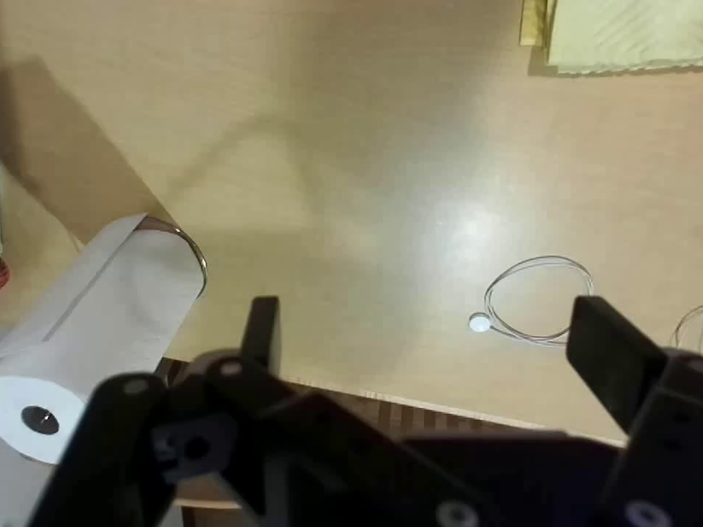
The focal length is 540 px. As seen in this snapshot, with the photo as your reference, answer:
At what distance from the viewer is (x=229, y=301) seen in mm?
782

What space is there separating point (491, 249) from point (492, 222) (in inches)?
1.48

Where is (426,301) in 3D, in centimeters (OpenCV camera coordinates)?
(10.2, 5.2, 73.6)

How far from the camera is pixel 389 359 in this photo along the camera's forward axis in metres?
0.802

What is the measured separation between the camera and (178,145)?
651 millimetres

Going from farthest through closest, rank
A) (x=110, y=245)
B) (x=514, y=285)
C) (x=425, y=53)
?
(x=514, y=285), (x=110, y=245), (x=425, y=53)

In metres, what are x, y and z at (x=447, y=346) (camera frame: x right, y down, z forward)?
(0.137, 0.119, 0.772)

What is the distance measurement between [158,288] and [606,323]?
59.0 cm

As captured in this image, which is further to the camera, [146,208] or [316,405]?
[146,208]

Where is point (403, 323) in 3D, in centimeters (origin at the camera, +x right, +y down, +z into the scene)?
(7.2, 8.4, 76.0)

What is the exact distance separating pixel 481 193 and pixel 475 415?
379mm

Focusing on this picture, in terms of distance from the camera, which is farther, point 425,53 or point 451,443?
point 425,53

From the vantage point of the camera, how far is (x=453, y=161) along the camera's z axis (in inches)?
24.36

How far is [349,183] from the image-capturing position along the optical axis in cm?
65.0

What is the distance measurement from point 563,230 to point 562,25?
9.53 inches

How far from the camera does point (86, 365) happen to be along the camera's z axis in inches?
20.08

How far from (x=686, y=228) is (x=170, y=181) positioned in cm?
61.8

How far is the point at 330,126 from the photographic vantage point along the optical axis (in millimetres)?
612

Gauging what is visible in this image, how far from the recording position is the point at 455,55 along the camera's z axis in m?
0.554

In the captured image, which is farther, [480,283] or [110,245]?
[480,283]

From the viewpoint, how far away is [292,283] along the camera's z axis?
748mm

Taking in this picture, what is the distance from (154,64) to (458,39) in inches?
13.13

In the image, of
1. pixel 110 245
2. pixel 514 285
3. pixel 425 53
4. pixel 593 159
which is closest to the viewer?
pixel 425 53
